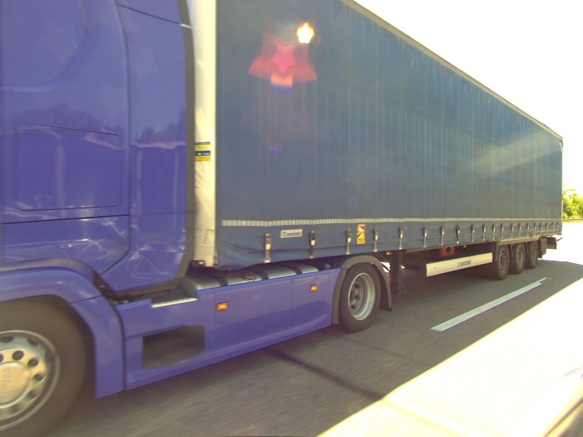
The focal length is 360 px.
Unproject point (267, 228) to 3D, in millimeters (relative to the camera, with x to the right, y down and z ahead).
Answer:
(-240, 98, 3528)

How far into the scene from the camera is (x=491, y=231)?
308 inches

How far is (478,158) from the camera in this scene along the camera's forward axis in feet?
24.2

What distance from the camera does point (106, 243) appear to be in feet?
8.25

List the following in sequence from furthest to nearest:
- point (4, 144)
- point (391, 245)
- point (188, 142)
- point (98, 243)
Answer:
point (391, 245) → point (188, 142) → point (98, 243) → point (4, 144)

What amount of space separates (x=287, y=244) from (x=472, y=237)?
485cm

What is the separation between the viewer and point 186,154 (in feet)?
9.74

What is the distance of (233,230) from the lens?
3279 mm

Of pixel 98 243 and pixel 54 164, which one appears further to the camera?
pixel 98 243

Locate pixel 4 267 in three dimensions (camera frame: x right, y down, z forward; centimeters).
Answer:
(-178, 29, 212)

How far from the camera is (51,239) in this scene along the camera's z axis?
7.47 feet

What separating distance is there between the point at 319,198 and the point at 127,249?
214 centimetres

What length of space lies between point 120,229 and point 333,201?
2.38 metres

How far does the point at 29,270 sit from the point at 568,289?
8792 millimetres

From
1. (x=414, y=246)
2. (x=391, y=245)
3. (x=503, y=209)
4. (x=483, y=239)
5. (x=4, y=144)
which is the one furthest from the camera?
(x=503, y=209)

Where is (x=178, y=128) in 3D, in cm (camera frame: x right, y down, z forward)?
(-93, -72, 291)

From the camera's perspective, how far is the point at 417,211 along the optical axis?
18.4 ft

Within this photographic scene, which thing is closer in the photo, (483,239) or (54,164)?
(54,164)

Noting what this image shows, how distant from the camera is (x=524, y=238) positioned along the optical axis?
9420 millimetres

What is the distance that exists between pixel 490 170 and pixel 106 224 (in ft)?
24.9

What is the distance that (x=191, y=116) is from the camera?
9.80 feet

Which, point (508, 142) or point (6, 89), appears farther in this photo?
point (508, 142)

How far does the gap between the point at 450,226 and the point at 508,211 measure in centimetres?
309
